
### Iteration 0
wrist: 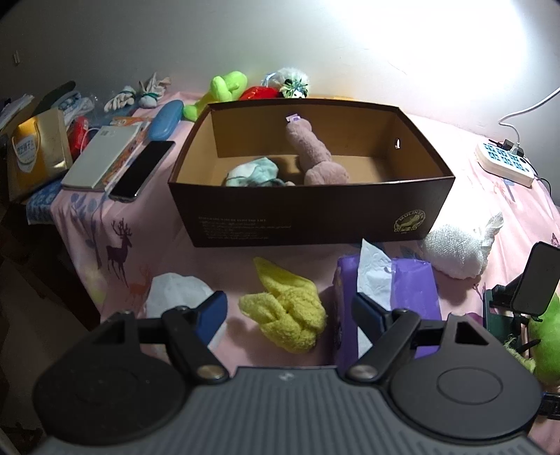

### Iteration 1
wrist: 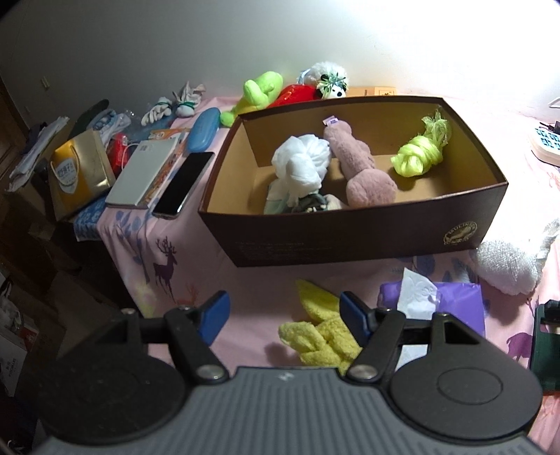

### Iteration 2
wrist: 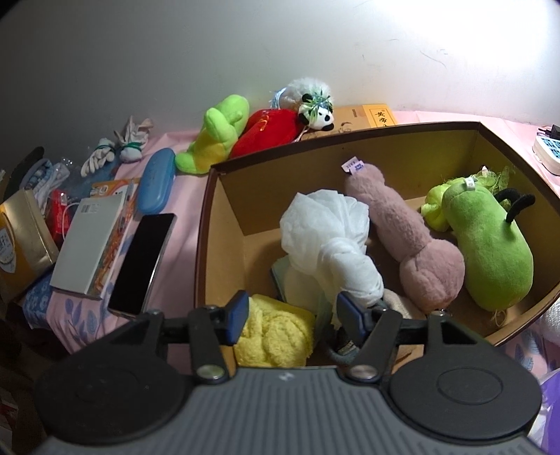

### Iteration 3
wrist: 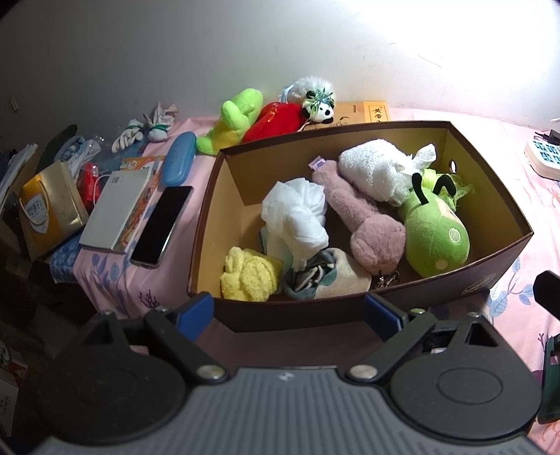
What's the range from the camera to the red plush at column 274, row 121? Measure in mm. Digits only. 477
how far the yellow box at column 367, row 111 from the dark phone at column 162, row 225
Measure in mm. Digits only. 480
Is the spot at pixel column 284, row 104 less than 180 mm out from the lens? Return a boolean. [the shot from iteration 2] False
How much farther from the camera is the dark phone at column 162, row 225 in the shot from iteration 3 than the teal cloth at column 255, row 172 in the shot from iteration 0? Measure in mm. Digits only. 97
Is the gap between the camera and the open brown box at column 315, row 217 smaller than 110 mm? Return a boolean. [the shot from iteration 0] False
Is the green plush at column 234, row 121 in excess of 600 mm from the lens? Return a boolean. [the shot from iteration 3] False
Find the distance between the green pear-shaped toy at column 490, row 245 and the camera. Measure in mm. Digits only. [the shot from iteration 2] 174
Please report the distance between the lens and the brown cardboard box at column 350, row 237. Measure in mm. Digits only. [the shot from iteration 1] 253
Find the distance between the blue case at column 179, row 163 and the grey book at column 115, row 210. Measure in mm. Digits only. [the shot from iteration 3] 185
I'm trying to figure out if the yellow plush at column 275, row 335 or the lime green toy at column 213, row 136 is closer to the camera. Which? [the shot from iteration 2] yellow plush
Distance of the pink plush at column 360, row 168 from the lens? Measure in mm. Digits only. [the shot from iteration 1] 304
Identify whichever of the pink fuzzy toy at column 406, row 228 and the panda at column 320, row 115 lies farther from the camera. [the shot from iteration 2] panda
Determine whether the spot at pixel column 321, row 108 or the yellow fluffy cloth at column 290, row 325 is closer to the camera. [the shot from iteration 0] yellow fluffy cloth at column 290, row 325
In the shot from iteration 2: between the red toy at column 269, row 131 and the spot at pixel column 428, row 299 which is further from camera red toy at column 269, row 131
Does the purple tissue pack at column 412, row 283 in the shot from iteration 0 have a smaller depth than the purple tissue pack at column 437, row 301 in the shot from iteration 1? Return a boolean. False
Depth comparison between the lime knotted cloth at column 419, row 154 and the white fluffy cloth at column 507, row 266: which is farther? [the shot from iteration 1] lime knotted cloth
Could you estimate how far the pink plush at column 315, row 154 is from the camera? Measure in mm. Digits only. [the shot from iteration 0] 338
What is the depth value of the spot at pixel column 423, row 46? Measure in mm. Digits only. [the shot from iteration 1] 426
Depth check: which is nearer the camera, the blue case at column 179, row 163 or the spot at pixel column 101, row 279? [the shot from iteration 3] spot at pixel column 101, row 279
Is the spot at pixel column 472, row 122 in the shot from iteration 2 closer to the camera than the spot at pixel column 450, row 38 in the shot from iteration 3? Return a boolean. True
